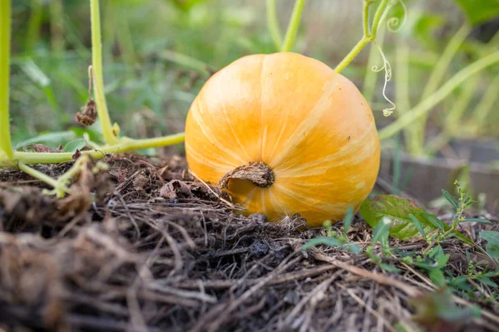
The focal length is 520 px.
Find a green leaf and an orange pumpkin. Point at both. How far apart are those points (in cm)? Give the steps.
Green leaf: at (402, 217), depth ≈ 53.6 cm
Orange pumpkin: at (284, 137), depth ≈ 51.5 cm
Gap across the image ≈ 14.8 cm
Depth gap = 53.6 - 51.5 = 2.1 cm
Total distance = √(gap across the image² + depth gap²) = √(14.8² + 2.1²) = 14.9 cm
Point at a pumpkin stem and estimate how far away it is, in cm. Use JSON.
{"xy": [250, 174], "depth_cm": 50.6}
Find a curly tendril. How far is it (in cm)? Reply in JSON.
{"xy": [387, 80], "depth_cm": 52.8}
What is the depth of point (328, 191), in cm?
52.6
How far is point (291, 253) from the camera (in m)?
0.471
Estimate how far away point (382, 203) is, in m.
0.555
